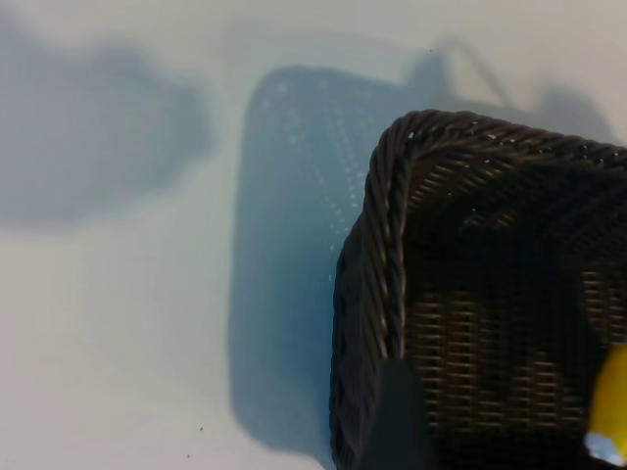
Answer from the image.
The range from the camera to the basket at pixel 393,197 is 14.8 cm.
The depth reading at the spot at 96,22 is 18.7 cm.
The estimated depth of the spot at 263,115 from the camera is 20.7 cm.
